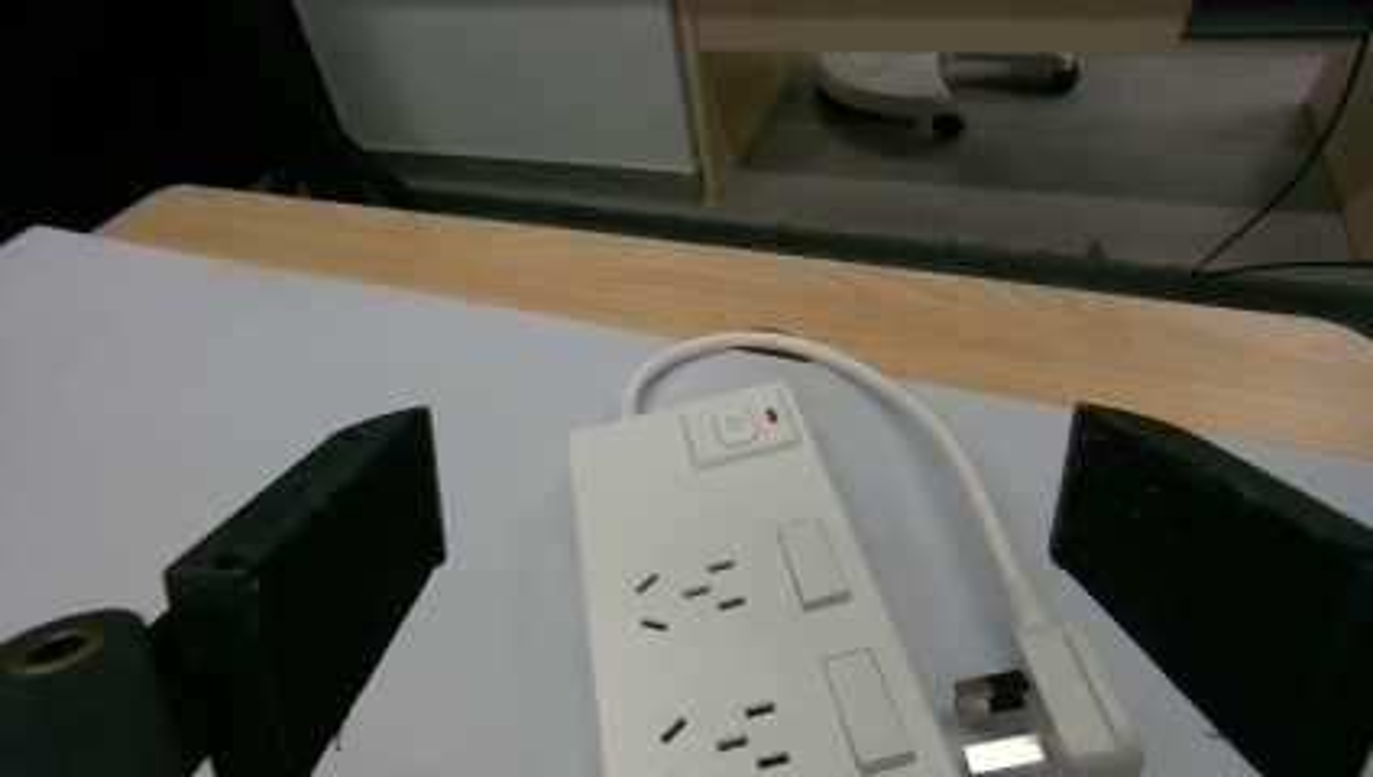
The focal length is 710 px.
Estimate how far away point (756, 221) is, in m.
1.508
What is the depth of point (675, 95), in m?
1.397
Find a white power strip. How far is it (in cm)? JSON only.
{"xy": [756, 678], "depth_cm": 18.8}
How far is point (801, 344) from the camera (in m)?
0.304
